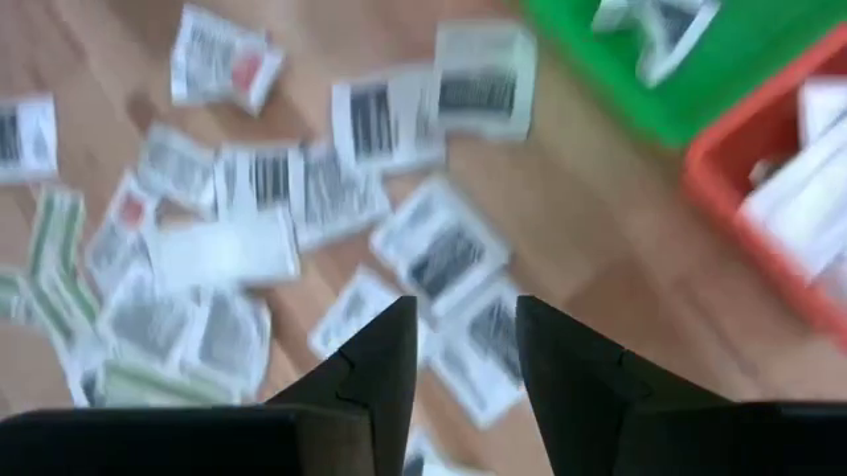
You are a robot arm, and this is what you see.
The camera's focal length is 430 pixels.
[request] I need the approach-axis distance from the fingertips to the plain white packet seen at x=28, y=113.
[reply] about 19 cm
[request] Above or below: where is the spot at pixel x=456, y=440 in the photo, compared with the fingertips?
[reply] below
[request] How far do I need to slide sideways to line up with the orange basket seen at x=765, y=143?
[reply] right 13 cm
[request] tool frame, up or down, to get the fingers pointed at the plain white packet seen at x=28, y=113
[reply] up
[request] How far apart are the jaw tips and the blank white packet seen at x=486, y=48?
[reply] about 15 cm
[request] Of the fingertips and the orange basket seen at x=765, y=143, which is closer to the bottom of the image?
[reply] the fingertips
